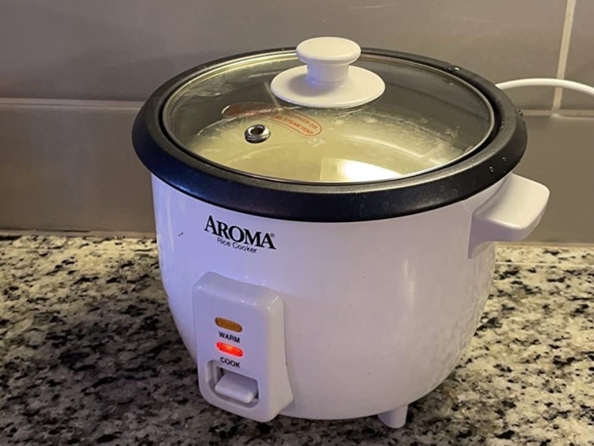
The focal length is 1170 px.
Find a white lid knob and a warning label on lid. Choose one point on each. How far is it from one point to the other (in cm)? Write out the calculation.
White lid knob: at (327, 76), depth ≈ 68.6 cm
Warning label on lid: at (276, 117), depth ≈ 67.1 cm
Difference across the image ≈ 3.9 cm
Depth difference = 68.6 − 67.1 = 1.5 cm
Straight-line distance = √(difference across the image² + depth difference²) = √(3.9² + 1.5²) = 4.2 cm
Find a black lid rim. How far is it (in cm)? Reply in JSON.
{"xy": [331, 194], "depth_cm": 58.8}
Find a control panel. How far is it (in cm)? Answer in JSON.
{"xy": [241, 347], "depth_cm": 63.5}
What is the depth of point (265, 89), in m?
0.705
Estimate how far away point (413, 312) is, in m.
0.637
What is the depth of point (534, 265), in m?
0.867
